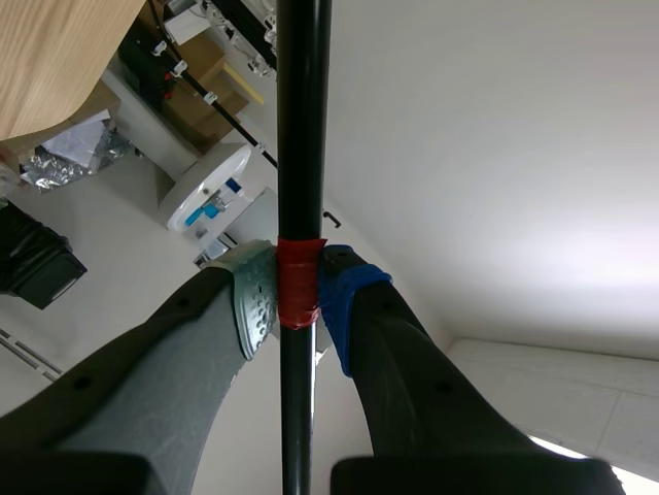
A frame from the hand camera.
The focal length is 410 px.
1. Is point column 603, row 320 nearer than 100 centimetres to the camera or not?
no
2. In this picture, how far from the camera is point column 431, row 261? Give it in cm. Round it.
226 centimetres
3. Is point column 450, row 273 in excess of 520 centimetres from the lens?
no
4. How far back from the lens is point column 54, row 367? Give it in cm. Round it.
183 centimetres
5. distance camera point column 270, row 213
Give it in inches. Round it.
94 inches
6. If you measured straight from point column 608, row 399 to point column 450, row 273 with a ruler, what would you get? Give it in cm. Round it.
91 centimetres
